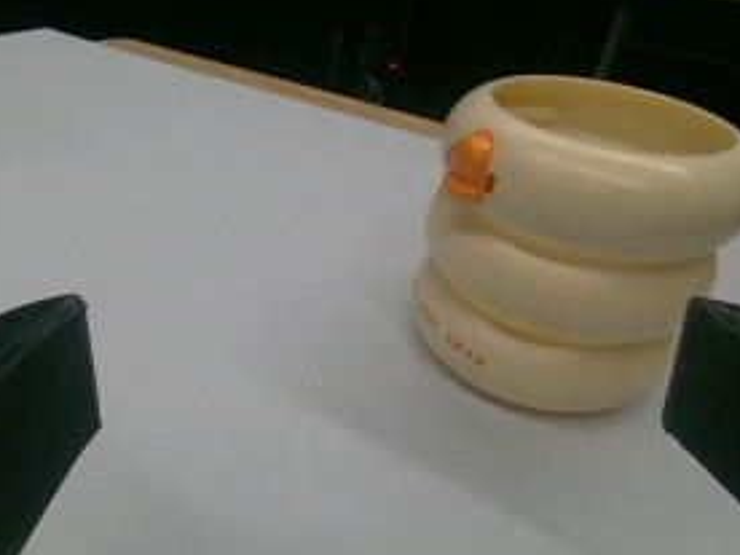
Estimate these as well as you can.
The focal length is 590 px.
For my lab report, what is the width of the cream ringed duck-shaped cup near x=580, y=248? 4 inches
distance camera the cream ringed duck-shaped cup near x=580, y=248 7 inches
